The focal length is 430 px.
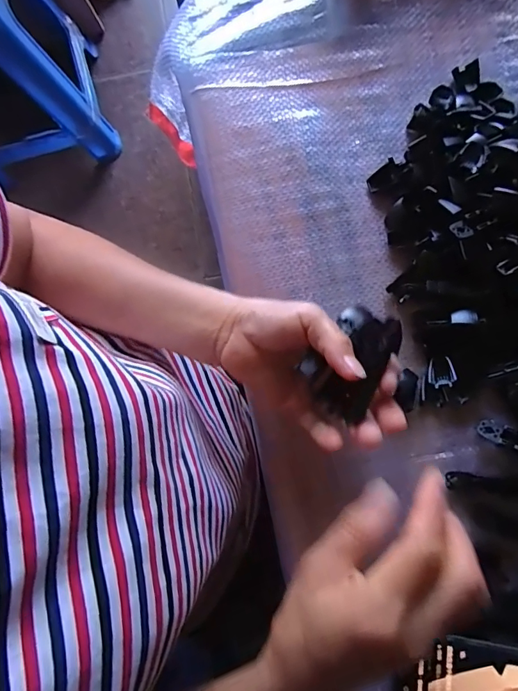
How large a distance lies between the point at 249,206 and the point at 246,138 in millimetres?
58

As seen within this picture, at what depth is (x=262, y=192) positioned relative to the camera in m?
0.35

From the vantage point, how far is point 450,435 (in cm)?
32.7

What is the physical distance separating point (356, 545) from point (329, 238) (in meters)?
0.22

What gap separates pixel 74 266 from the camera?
32.3 cm

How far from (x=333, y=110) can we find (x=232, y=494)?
320 mm

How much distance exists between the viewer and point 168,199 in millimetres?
1152

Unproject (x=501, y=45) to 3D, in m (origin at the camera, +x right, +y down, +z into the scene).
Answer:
(0.206, -0.254, 0.337)

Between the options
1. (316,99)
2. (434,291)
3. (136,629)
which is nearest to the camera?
(136,629)

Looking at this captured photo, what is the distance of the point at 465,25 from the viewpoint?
341 millimetres

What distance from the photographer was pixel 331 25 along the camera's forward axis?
1.136 ft

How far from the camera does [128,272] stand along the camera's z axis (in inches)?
12.62

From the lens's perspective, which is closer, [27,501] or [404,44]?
[27,501]

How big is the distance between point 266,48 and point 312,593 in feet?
1.32

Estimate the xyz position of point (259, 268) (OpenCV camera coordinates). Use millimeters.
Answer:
(2, -63, 343)

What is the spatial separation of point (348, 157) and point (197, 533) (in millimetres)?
300

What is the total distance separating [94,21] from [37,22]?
0.21 meters

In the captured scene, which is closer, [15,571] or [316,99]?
[15,571]

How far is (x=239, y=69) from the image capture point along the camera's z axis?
0.35 metres

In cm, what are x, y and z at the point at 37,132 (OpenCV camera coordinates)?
(-51.3, -50.5, 102.2)

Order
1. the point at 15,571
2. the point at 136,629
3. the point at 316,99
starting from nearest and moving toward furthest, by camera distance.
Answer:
the point at 15,571, the point at 136,629, the point at 316,99

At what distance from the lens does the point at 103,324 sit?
331 mm

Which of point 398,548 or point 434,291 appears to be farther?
point 434,291
